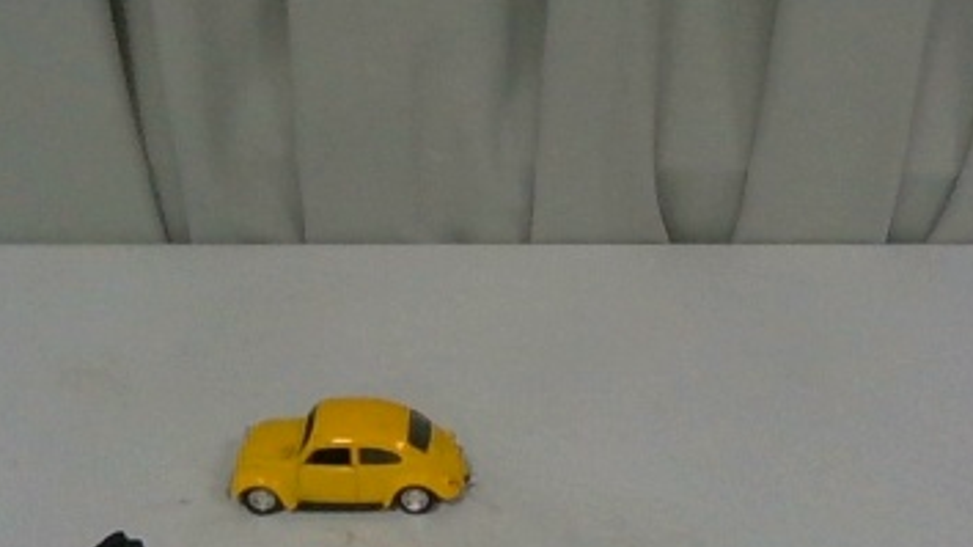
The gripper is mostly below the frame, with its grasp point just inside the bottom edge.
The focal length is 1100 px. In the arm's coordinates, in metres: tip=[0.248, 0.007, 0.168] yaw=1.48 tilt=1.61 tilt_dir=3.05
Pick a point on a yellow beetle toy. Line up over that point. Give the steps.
Yellow beetle toy: at (353, 457)
Where the gripper would land: below the picture
Offset right in the picture ≈ -0.056 m
Offset up in the picture ≈ 0.302 m
Picture right, in the arm's axes = (cos(yaw), sin(yaw)) = (cos(1.48), sin(1.48)) = (0.091, 0.996)
Picture up, in the arm's axes = (-sin(yaw), cos(yaw)) = (-0.996, 0.091)
Move = offset right · picture right + offset up · picture up = -0.056 · (0.091, 0.996) + 0.302 · (-0.996, 0.091) = (-0.306, -0.028) m
Goal = tip + move = (0.248, 0.007) + (-0.306, -0.028) = (-0.058, -0.021) m
Length of the move = √((-0.306)² + (-0.028)²) = 0.307 m
Lined up before the move (within 0.02 m)? 0.307 ≥ 0.02, so no
